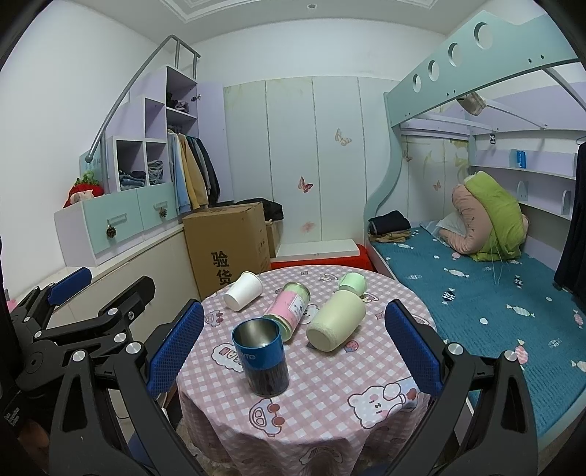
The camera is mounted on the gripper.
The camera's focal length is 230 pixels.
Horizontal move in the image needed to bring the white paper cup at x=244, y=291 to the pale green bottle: right.
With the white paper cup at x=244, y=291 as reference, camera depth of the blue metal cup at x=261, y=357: closer.
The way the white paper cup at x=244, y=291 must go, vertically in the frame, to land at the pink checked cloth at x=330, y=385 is down.
